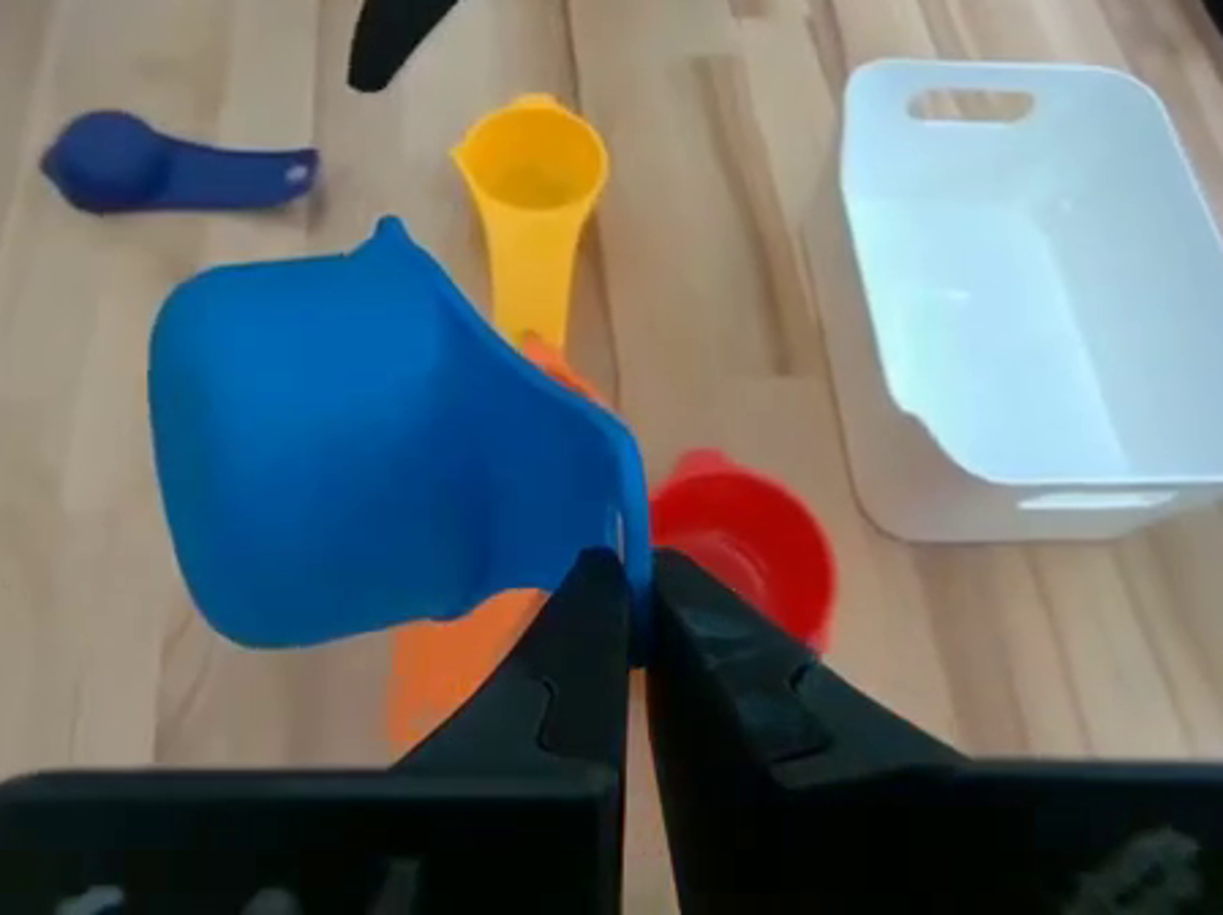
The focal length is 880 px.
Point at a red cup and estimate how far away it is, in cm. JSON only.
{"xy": [728, 516], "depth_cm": 33.5}
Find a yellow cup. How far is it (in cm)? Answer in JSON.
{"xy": [535, 156], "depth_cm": 41.0}
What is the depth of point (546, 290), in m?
0.37
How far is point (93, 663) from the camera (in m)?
0.32
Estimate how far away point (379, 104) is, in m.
0.45
